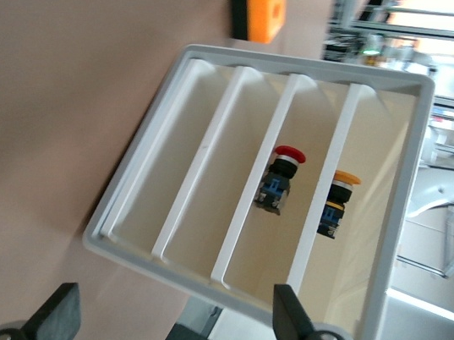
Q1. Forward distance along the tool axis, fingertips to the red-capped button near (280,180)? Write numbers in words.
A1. nine inches

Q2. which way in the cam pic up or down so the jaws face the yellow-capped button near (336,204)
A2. up

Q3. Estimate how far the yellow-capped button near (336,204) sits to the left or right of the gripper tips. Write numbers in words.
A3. right by seven inches

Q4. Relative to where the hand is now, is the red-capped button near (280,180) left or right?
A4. right

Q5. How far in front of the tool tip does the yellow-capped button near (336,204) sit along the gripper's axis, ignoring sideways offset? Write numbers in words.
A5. eight inches

